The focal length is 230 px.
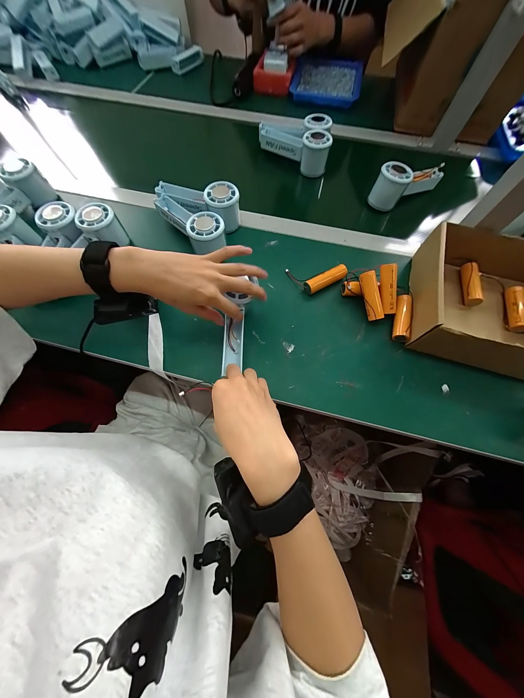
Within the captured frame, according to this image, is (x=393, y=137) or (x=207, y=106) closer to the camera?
(x=393, y=137)

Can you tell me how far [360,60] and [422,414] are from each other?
99.7 centimetres

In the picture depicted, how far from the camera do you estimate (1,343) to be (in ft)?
0.82

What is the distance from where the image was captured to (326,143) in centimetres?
43.4

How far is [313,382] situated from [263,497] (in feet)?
0.57

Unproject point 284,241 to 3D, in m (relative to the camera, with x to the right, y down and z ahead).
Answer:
(0.040, -0.196, 0.410)

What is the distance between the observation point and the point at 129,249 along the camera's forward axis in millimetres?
237

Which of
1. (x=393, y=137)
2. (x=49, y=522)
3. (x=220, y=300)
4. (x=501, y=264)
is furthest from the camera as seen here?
(x=393, y=137)

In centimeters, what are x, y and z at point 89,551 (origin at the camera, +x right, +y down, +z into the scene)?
(-12.1, 14.1, 15.7)

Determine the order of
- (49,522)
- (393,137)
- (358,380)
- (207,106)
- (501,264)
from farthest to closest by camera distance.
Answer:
(207,106), (393,137), (501,264), (358,380), (49,522)

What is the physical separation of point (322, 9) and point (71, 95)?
27.62 inches

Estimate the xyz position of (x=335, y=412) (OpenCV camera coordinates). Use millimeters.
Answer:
(98, 84, 302)

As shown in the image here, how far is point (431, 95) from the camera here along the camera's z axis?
1.519 feet

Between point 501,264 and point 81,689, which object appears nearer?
point 81,689

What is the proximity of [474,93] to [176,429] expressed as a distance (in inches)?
33.33

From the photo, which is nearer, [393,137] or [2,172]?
[2,172]

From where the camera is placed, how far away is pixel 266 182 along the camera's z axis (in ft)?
2.65

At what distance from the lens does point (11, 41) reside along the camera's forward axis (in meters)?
0.59

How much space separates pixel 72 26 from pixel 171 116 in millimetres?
382

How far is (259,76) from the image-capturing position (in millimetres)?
565

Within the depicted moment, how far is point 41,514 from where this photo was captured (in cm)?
16.2

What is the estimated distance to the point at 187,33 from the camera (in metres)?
0.67

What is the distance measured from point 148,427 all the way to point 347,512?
0.67 meters
